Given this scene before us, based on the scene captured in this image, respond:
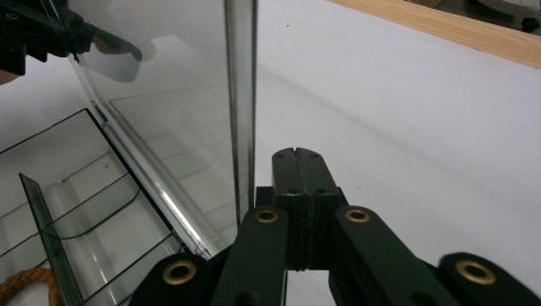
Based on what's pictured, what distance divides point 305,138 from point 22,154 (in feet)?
0.802

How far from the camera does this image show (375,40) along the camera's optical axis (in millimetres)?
291

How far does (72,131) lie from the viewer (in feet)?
0.692

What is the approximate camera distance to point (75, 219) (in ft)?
0.632

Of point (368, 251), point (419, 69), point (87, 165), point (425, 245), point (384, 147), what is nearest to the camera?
point (368, 251)

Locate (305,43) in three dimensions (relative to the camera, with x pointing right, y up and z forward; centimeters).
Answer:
(3.9, 11.8, 30.1)

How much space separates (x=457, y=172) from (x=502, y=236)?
45 mm

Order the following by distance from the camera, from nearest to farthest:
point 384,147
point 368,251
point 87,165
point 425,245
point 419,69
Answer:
point 368,251 → point 425,245 → point 384,147 → point 87,165 → point 419,69

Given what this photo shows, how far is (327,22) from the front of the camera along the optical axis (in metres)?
0.324

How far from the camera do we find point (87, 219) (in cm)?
19.2

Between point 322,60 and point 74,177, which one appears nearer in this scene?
point 74,177

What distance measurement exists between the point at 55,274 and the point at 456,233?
234 mm

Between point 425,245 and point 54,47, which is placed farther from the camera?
point 54,47

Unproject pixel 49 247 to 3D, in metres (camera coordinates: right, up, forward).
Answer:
(-0.136, -0.059, 0.170)

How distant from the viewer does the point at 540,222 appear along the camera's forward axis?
159 mm

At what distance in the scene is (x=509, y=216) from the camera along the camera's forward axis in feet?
0.537

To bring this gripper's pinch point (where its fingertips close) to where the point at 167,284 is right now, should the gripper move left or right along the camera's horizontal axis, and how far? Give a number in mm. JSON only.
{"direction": "left", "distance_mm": 27}

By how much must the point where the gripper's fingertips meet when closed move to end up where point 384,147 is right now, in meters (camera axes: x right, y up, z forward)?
(0.076, 0.011, 0.092)

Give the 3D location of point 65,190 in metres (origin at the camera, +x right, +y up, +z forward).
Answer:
(-0.156, -0.029, 0.210)

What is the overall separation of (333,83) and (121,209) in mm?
203

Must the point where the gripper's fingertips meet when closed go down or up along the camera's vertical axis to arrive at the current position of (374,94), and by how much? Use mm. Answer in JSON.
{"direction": "up", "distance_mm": 57}

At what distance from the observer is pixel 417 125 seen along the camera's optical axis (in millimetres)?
214

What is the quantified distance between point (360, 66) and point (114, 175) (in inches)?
9.32

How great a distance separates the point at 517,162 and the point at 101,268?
27.8 cm

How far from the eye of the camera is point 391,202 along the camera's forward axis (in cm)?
17.7

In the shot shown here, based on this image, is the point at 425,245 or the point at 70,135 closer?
the point at 425,245

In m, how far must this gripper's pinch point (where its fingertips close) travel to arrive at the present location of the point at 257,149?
0.107
